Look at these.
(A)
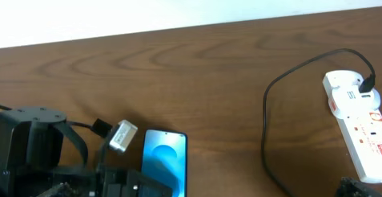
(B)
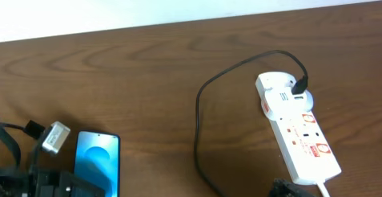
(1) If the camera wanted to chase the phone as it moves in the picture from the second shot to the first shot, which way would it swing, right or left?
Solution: Right
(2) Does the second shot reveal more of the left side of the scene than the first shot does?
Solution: No
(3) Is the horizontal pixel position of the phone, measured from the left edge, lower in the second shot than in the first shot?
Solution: Yes
